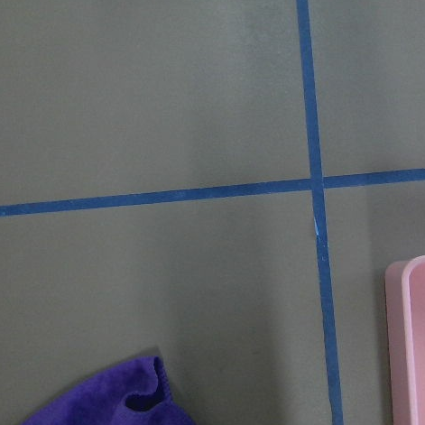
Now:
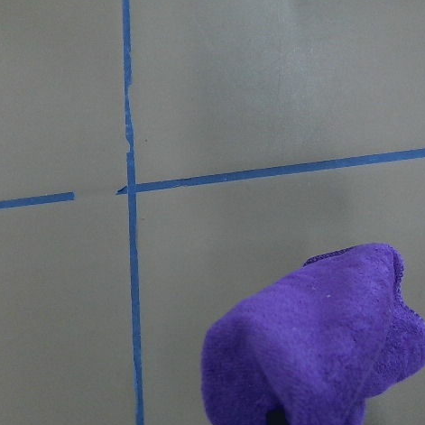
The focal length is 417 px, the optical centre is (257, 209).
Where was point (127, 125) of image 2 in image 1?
out of view
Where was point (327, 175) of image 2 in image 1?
[125, 214]
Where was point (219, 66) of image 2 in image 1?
[5, 68]
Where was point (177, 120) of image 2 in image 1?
out of view
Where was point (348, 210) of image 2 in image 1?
[146, 260]
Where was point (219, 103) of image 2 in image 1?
[3, 116]
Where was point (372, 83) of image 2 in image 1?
[185, 97]
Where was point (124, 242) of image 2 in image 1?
out of view
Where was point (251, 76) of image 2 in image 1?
[42, 82]
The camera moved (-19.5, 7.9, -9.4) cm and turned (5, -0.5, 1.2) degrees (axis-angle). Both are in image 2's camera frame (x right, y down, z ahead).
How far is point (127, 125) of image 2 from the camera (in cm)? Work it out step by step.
Match in image 1: out of view, so can't triangulate
Depth by eye ≈ 50.9 cm
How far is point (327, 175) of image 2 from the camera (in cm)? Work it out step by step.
Match in image 1: (125, 214)
Lens distortion: small
Corrected for the turn = (125, 214) rotated by (-5, 0.5, -1.2) degrees = (129, 253)
Parallax in x = 129 - 327 = -198 px
Pixels from centre = 129 - 257 = -128 px
Depth = (focal length · move right - pixels from centre · move ahead) / parallax = (417 · (-19.5) - (-128) · (-9.4)) / (-198) = (-8131.5 - 1203.2) / (-198) = -9334.7 / (-198) = 47.1 cm
